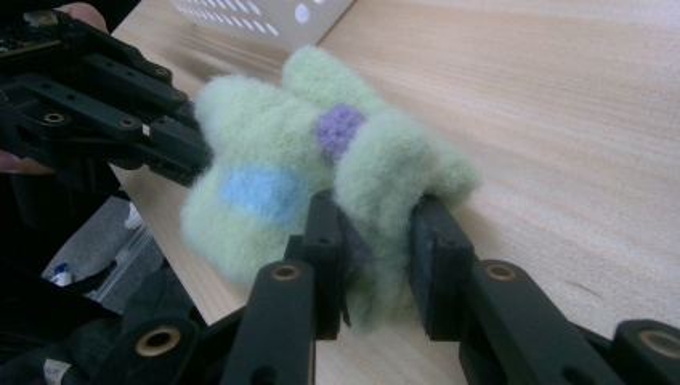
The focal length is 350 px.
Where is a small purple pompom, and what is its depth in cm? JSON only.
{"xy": [339, 124], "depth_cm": 9.1}
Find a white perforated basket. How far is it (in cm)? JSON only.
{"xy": [289, 24], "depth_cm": 19.3}
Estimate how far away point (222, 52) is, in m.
0.272
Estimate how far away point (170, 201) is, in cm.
21.1
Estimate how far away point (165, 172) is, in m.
0.146
